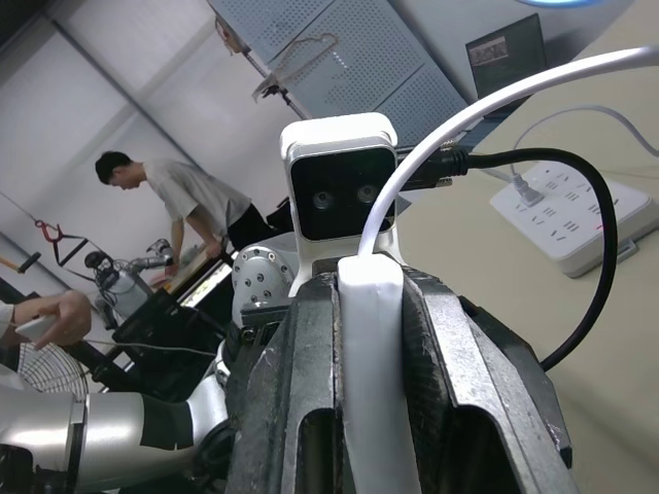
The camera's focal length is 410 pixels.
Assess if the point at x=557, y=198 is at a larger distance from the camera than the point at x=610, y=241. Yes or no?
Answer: yes
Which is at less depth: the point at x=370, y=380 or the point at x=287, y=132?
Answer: The nearer one is the point at x=370, y=380.
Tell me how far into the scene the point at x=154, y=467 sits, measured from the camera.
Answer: It's about 29.8cm away.
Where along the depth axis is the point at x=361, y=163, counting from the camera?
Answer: Somewhere near 15.2cm.
